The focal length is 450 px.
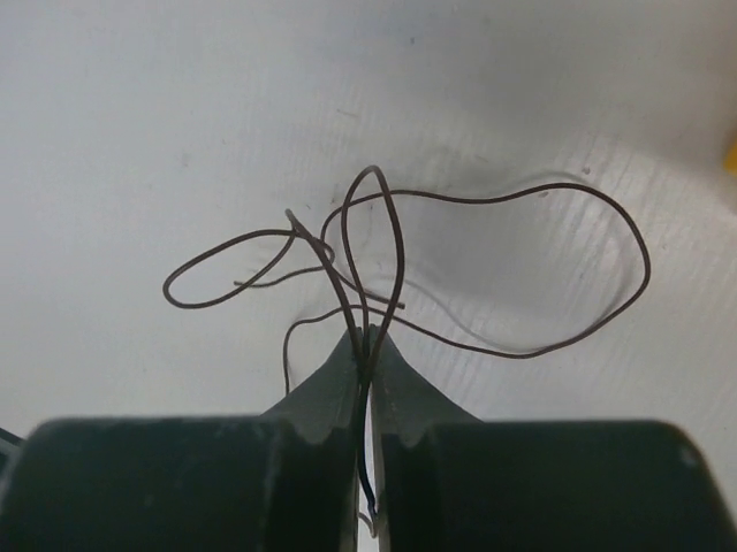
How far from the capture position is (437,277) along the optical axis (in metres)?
0.194

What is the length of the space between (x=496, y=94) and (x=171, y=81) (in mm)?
145

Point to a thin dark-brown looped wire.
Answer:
(508, 199)

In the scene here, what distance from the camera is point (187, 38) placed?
0.196 metres

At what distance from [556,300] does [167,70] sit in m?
0.199

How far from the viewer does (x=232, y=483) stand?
0.101 ft

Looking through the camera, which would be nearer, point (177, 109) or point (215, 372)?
point (177, 109)

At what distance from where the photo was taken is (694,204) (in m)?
0.159

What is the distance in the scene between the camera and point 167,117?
0.688 ft

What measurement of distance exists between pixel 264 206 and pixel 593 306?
0.488 feet

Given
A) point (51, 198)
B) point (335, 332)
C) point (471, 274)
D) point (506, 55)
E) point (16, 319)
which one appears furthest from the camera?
point (16, 319)

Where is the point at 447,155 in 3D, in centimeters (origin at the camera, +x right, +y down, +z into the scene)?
(3.1, -5.0, 17.9)

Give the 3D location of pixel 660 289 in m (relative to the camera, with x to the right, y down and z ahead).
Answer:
(0.111, 0.003, 0.170)

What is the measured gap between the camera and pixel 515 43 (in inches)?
6.34

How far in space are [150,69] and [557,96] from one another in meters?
0.178

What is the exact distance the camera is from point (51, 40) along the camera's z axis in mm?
216

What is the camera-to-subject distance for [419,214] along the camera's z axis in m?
0.189

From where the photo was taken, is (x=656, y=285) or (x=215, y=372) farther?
(x=215, y=372)
